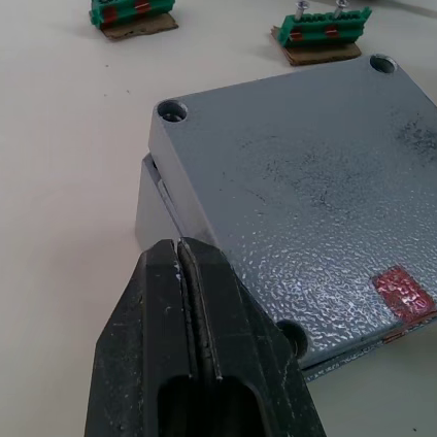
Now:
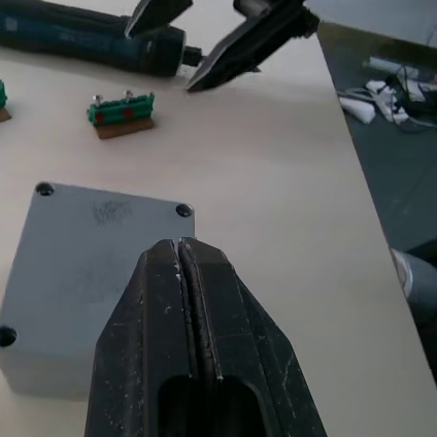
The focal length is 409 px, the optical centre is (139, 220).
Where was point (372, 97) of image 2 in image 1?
out of view
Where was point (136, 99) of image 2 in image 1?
[346, 15]
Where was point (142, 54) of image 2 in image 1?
out of view
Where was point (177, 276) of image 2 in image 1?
on the gripper
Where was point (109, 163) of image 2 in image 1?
hidden
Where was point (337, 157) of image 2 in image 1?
out of view
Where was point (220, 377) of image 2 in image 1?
on the gripper
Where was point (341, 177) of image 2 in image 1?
out of view
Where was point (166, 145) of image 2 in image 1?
hidden
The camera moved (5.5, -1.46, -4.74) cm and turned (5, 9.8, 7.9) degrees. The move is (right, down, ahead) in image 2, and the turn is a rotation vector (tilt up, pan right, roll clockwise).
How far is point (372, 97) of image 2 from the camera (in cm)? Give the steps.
Match in image 1: out of view, so can't triangulate
Estimated depth ≈ 159.9 cm
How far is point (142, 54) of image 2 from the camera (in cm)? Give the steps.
Match in image 1: out of view, so can't triangulate
Estimated depth ≈ 28.7 cm
